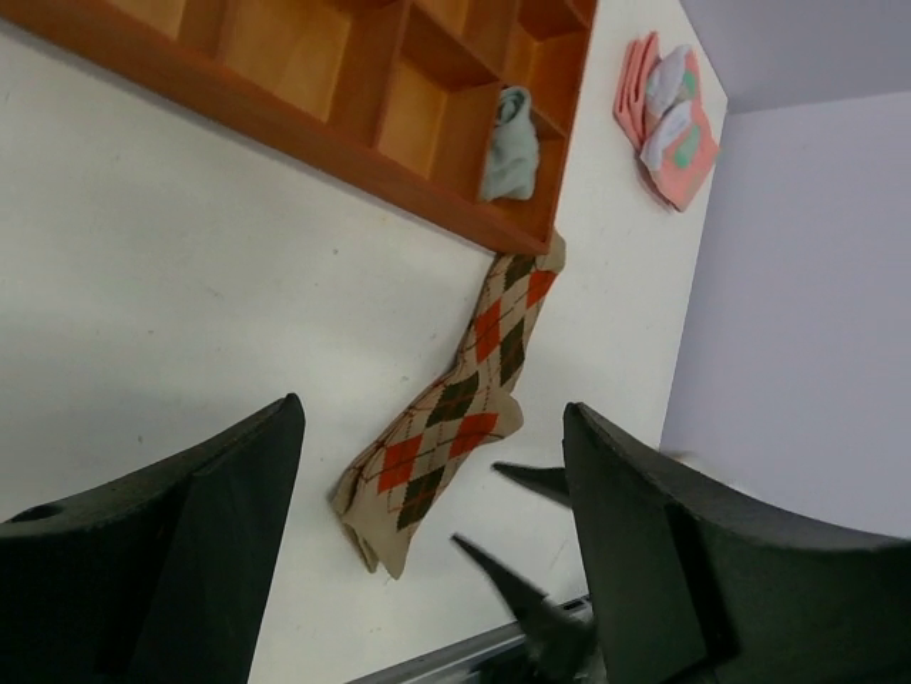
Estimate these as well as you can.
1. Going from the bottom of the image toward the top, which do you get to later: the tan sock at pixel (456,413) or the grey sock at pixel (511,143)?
the grey sock
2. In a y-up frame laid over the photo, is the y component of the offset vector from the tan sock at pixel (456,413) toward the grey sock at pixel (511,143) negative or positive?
positive
